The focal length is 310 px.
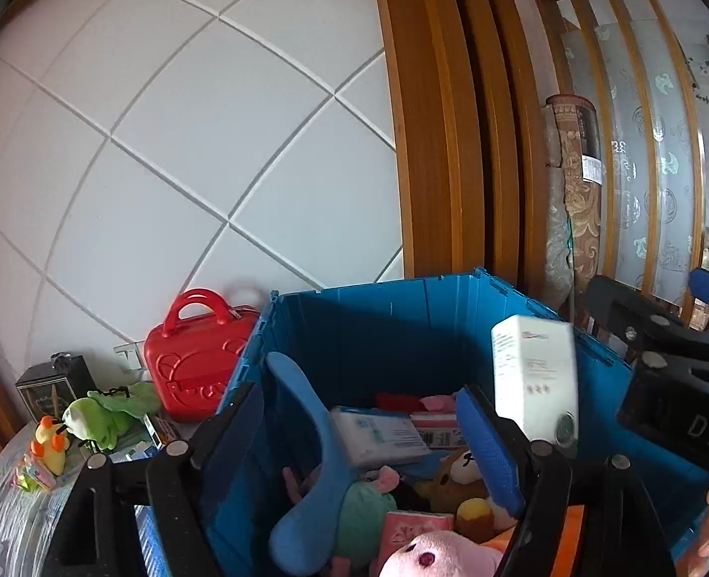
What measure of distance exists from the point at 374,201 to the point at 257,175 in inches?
12.02

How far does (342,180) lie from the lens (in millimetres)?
739

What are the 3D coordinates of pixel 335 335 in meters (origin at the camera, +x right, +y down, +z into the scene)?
(-0.035, 0.087, 0.566)

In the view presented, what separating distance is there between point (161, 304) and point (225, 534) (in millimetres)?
672

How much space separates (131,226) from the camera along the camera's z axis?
0.592 meters

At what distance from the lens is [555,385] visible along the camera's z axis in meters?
0.198

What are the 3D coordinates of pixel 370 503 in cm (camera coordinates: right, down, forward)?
(1.3, 18.0, 21.2)

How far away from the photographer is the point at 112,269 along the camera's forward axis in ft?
1.953

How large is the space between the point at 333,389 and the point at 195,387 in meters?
0.303

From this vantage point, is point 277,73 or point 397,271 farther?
point 397,271

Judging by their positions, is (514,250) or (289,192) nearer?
(289,192)

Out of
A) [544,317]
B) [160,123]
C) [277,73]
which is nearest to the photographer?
[544,317]

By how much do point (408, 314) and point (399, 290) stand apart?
0.163 ft

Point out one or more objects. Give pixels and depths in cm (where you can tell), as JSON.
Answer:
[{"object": "yellow duck toy", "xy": [52, 446]}, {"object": "green plush frog", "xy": [104, 416], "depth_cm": 46.7}, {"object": "pink plush", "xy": [432, 571]}, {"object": "dark box", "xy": [54, 392]}, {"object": "red toy suitcase", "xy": [199, 357], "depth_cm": 56.5}, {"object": "blue crate", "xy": [388, 317], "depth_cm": 56.5}]

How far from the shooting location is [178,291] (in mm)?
675

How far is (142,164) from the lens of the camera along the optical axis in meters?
0.562

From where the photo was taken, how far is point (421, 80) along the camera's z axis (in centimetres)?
61.3

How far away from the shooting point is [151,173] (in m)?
0.578
